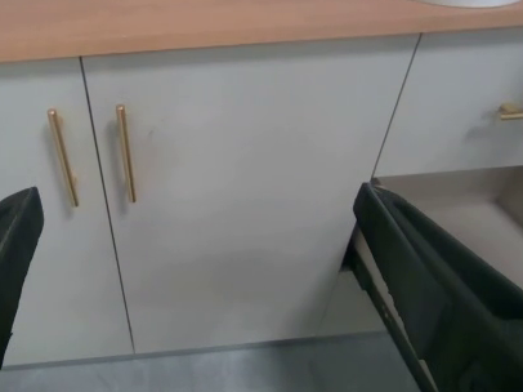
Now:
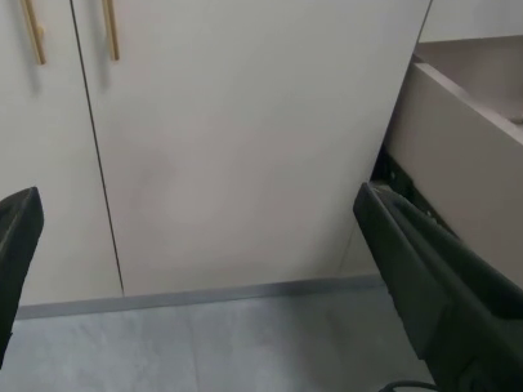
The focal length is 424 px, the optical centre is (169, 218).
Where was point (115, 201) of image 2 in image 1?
[129, 287]
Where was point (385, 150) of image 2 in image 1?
[353, 243]
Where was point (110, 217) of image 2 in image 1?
[124, 297]
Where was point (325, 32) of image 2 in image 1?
[299, 171]
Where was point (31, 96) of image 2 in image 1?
[64, 220]
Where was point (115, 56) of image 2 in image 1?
[133, 199]
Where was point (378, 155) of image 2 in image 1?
[347, 247]
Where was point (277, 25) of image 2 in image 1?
[261, 168]
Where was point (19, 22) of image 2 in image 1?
[58, 175]
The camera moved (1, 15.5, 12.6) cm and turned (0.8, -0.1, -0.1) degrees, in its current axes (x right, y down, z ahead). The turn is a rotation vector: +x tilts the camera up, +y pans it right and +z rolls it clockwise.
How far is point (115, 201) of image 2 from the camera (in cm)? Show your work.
Match in image 1: (129, 287)
Lens distortion: small
Without the rotation = (129, 287) rotated by (-0.8, 0.1, 0.1) degrees = (130, 293)
Shift in y = 293 − 201 = 92 px
Pixels from centre = 293 − 218 = 75 px
Depth = (focal length × move down − pixels from centre × move ahead) ÷ shift = (424 × 15.5 − 75 × 12.6) ÷ 92 = (6572 − 945) ÷ 92 = 5627 ÷ 92 = 61.2 cm
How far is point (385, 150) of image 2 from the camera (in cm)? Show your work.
Match in image 1: (353, 243)
Lens distortion: small
Without the rotation = (353, 243) rotated by (-0.8, 0.1, 0.1) degrees = (354, 249)
Shift in y = 249 − 150 = 99 px
Pixels from centre = 249 − 218 = 31 px
Depth = (focal length × move down − pixels from centre × move ahead) ÷ shift = (424 × 15.5 − 31 × 12.6) ÷ 99 = (6572 − 390.6) ÷ 99 = 6181.4 ÷ 99 = 62.4 cm
